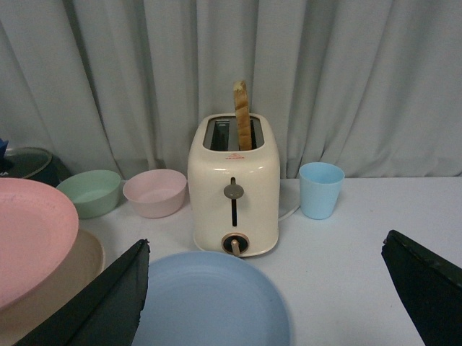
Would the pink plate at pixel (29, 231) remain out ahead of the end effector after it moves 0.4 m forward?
No
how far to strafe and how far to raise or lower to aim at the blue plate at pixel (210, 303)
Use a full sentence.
The end effector points straight at the blue plate at pixel (210, 303) after shifting 0.035 m left and 0.252 m down.
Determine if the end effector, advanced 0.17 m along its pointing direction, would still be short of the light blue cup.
Yes
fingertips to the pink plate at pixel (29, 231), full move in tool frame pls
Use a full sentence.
In the end effector's own frame, reaching the pink plate at pixel (29, 231) takes a move of 0.267 m left, 0.172 m down and 0.203 m forward.
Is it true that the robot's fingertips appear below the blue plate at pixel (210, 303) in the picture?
No.
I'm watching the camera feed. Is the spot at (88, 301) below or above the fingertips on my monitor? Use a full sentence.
The spot at (88, 301) appears below the fingertips in the shot.
